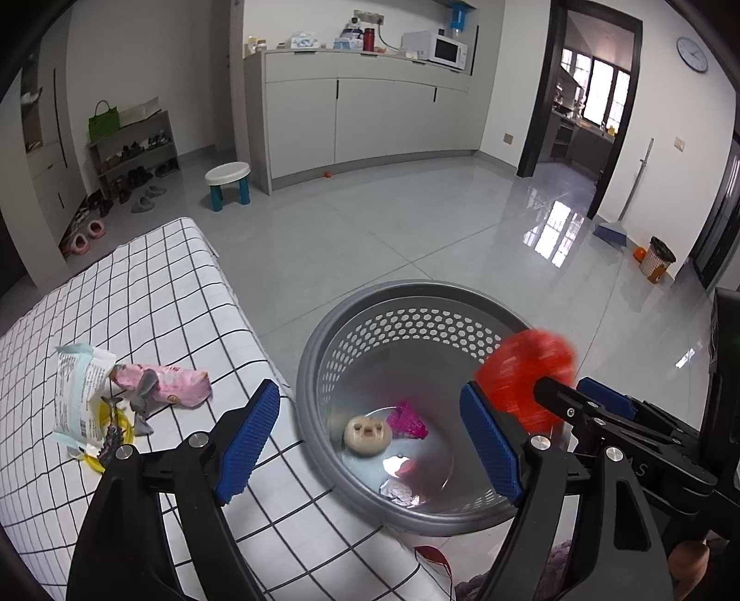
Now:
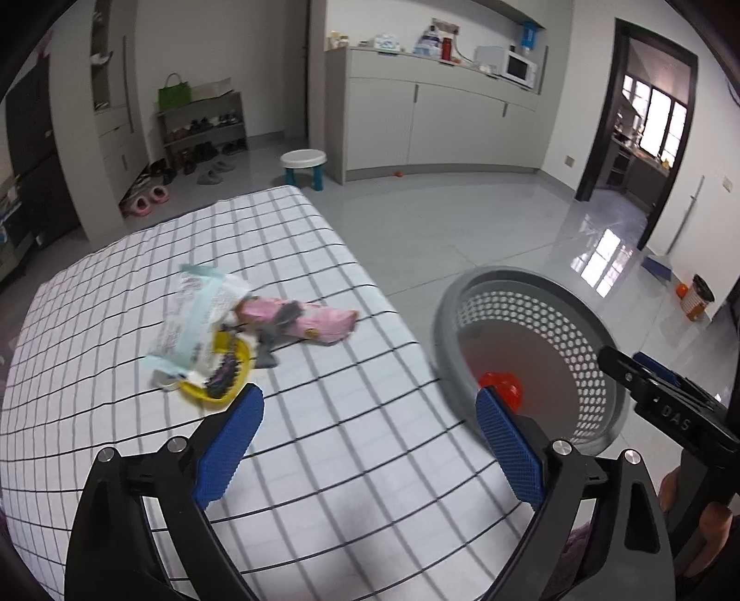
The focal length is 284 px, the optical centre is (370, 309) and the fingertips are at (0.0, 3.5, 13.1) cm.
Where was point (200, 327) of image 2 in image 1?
[79, 406]
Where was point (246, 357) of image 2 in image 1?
[128, 425]
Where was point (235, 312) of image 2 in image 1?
[113, 382]
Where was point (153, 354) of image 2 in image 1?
[57, 431]
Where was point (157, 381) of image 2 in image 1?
[69, 452]
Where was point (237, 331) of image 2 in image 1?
[116, 401]
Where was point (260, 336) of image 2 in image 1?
[132, 406]
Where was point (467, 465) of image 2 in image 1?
[339, 538]
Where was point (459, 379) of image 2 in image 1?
[317, 443]
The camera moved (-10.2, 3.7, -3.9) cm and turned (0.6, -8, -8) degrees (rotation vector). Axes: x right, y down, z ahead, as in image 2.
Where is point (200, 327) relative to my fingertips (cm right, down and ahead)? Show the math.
Match in image 1: (79, 406)
Lens distortion: too large to triangulate
Depth ≈ 21.1 cm
Right of the camera ≈ -14.5 cm
Down from the camera ≈ 1.5 cm
From the fingertips = (right, down, depth) - fingertips = (-14.5, 1.5, 21.1) - (0.0, 3.5, 13.1) = (-14.5, -2.0, 8.0) cm
Between the fingers? no
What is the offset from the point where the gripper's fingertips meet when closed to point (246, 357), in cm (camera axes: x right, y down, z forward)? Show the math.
Match in image 1: (128, 425)
Lens distortion: too large to triangulate
Depth ≈ 24.2 cm
Right of the camera ≈ -11.4 cm
Down from the camera ≈ 4.4 cm
From the fingertips = (right, down, depth) - fingertips = (-11.4, 4.4, 24.2) - (0.0, 3.5, 13.1) = (-11.4, 0.9, 11.1) cm
Between the fingers? no
